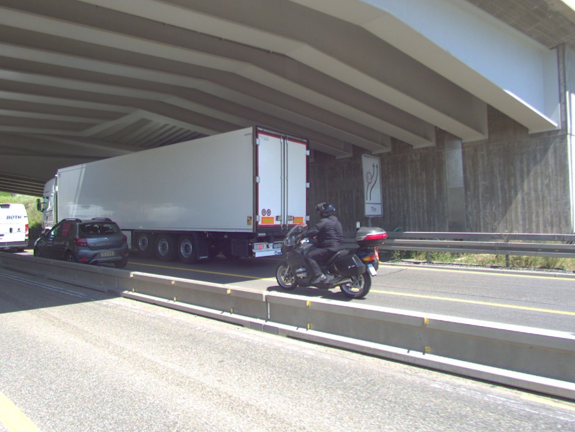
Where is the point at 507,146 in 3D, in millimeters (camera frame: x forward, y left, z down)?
(15241, -8069, -2507)

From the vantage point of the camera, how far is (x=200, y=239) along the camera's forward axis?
39.8ft

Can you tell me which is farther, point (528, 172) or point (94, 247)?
point (528, 172)

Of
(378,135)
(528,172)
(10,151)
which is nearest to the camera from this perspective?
(528,172)

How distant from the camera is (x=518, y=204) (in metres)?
15.1

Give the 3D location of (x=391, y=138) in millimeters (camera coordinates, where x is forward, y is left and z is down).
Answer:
(17801, -4568, -3339)

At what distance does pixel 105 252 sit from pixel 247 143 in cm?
494

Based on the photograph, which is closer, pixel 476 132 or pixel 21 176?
pixel 476 132

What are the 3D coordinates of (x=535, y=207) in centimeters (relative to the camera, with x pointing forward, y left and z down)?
(1477, -879, -31)

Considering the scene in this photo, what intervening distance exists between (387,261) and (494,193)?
10937mm

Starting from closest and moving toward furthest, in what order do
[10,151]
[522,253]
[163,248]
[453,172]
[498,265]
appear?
[522,253]
[498,265]
[163,248]
[453,172]
[10,151]

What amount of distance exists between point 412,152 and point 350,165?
2977 millimetres

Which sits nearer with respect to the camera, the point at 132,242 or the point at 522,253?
the point at 522,253

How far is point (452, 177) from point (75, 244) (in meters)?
14.1

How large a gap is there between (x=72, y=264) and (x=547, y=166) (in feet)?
51.1

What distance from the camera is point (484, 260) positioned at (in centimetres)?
1109

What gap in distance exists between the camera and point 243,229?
10.9 metres

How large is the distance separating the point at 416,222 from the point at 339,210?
11.2m

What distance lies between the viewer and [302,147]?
11.4 metres

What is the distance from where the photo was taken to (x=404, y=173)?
688 inches

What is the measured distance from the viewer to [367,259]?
689 centimetres

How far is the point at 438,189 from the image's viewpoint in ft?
54.8

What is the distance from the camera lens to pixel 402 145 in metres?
17.5
